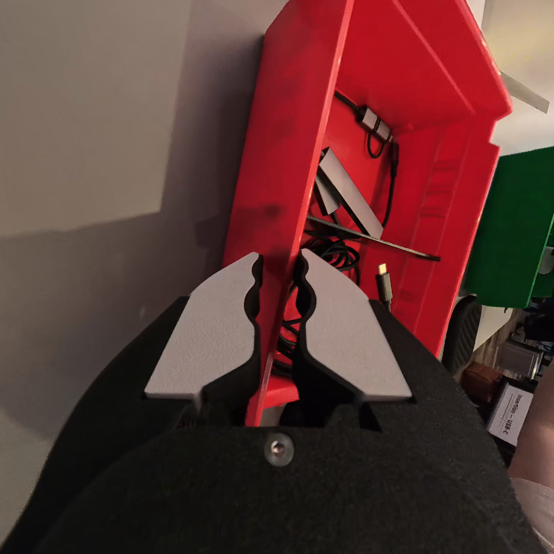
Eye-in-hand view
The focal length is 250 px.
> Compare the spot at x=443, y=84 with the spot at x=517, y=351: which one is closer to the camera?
spot at x=443, y=84
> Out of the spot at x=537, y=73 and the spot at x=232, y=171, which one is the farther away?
spot at x=537, y=73
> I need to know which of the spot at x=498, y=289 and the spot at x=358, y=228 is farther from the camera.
spot at x=498, y=289
